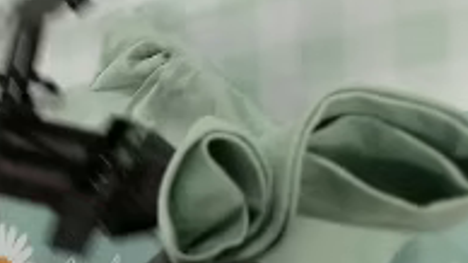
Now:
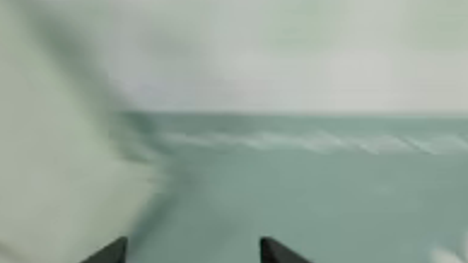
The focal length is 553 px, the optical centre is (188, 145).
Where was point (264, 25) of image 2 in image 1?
[394, 41]
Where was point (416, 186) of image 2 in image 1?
out of view
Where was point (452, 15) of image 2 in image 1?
out of view
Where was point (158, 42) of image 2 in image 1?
[303, 67]
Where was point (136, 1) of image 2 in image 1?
[286, 39]
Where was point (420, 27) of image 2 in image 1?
out of view
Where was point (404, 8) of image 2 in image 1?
out of view
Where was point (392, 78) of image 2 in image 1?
out of view
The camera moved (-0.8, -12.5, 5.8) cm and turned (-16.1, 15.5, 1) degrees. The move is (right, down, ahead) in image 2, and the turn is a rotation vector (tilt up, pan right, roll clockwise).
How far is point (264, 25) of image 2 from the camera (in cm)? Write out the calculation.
Same point in image 1: (394, 41)
Lens distortion: small
With the camera's turn undone = (394, 41) rotated by (16.1, -15.5, -1) degrees = (243, -124)
Disparity in y = -124 - 25 = -149 px
Pixels from centre = -124 - 145 = -269 px
Depth = (focal length * move down - pixels from centre * move ahead) / disparity = (553 * (-12.5) - (-269) * 5.8) / (-149) = (-6912.5 - (-1560.2)) / (-149) = -5352.3 / (-149) = 35.9 cm
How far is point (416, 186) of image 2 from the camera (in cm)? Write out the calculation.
Same point in image 1: out of view, so can't triangulate
Depth by eye ~ 33.8 cm
